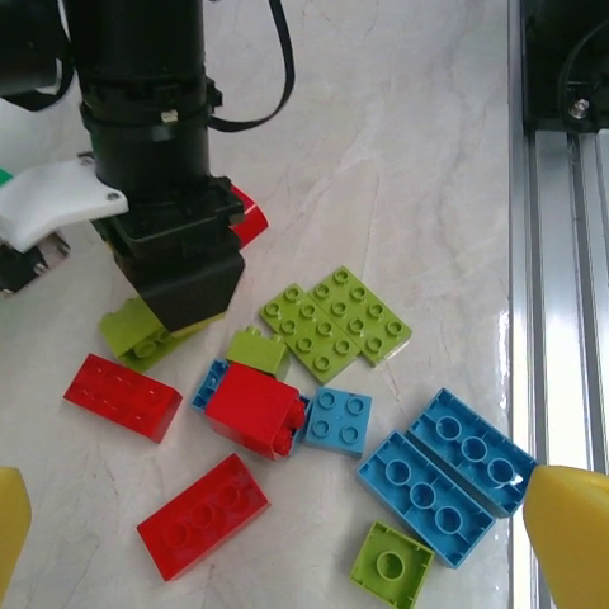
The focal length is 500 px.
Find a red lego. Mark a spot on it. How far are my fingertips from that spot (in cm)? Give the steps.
Where the fingertips would meet: pixel (276, 494), depth ~ 9.3 cm
Red lego: pixel (182, 533), depth ~ 25.6 cm
Ahead = object depth - fingertip depth = 25.6 - 9.3 = 16.3 cm
Right of the fingertips ~ -4.7 cm
Down from the fingertips ~ 8.2 cm
Distance = sqrt(ahead**2 + right**2 + down**2) = sqrt(16.3**2 + (-4.7)**2 + 8.2**2) = 18.8 cm
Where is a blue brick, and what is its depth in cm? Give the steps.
Location: (399, 475)
Edge pixels: (404, 522), (446, 475)
Apparent size = sqrt((446 - 404)**2 + (522 - 475)**2) = 63 px
Actual size ~ 3.2 cm
Depth = focal length * actual size / apparent size = 500 * 3.2 / 63 = 25.4 cm
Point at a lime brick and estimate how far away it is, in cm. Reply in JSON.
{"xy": [393, 563], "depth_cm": 24.0}
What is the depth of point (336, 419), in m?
0.274
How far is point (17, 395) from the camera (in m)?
0.326
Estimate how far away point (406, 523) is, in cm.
24.6
